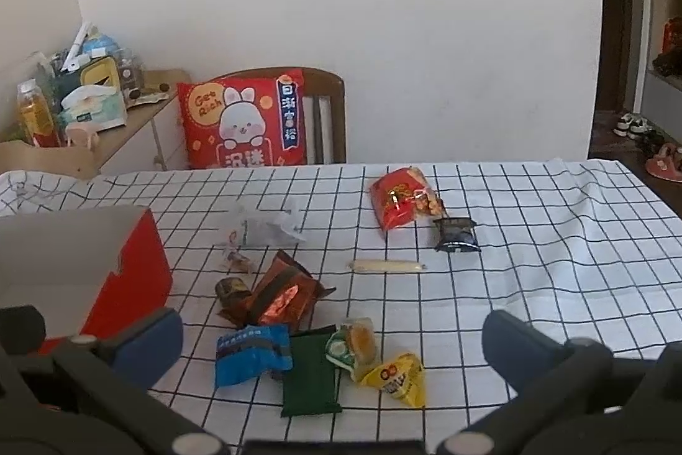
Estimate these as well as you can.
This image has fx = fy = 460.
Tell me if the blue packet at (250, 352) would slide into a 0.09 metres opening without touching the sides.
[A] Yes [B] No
[A]

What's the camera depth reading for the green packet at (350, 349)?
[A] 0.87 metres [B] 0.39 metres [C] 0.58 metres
[B]

